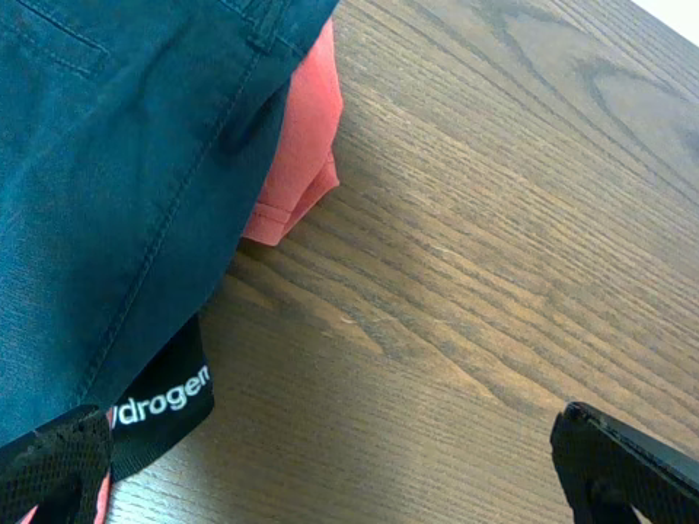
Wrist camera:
Of the spot at column 685, row 115 and the spot at column 388, row 200, the lower depth value goes to the spot at column 388, row 200.
In camera coordinates, the spot at column 38, row 398 has a depth of 152mm.
Of the spot at column 77, row 460 and the spot at column 200, row 406, nearest the camera position is the spot at column 77, row 460.
The spot at column 423, row 466 sits 239mm from the camera.
